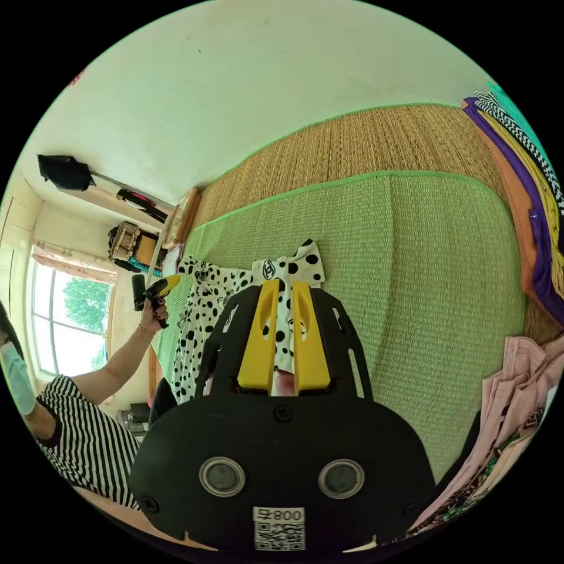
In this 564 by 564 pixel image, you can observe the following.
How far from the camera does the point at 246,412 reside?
0.044 metres

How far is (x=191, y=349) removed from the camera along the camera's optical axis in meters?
0.467

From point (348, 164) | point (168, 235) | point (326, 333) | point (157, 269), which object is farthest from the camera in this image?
point (157, 269)

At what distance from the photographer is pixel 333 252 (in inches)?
10.28

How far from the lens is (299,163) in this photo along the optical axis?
354 mm

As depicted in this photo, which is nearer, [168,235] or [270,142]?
[270,142]

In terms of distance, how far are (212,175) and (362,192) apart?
0.788 m

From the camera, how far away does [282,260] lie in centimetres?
28.2

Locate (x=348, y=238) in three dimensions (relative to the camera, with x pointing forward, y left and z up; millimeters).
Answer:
(246, -103, 76)

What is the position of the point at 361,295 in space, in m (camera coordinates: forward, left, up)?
(0.216, -0.108, -0.014)

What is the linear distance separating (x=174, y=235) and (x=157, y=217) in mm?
651

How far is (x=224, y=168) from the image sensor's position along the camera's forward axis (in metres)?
0.632

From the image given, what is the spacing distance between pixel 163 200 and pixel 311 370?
4.998 feet

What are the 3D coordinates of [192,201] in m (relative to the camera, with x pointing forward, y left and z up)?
(0.754, 0.508, 0.466)

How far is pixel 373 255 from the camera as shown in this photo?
0.214m

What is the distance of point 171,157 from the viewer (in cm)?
54.2

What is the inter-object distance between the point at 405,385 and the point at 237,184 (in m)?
0.723

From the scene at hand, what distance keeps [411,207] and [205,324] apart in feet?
1.772

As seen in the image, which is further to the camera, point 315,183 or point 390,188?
point 315,183

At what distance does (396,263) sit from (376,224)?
6.9cm

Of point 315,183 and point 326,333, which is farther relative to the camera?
point 315,183

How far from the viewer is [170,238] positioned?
0.865 m

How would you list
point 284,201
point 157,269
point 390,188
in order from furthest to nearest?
point 157,269 → point 284,201 → point 390,188
